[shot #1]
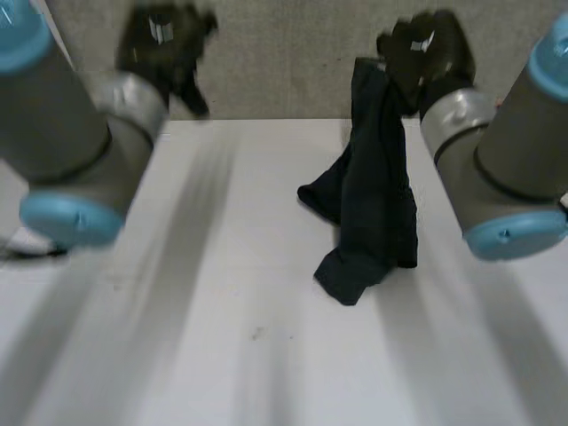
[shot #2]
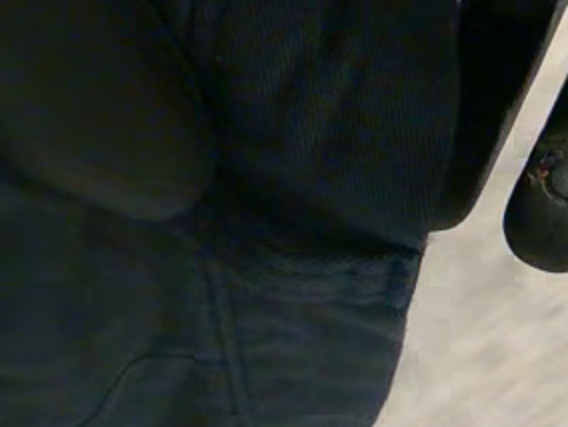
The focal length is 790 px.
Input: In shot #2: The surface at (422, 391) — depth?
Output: 57.5 cm
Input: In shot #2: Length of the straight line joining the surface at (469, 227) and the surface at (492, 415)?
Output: 13.9 cm
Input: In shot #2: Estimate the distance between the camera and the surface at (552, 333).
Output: 56.3 cm
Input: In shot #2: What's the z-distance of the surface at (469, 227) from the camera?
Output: 58.7 cm
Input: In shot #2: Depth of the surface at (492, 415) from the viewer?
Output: 56.3 cm
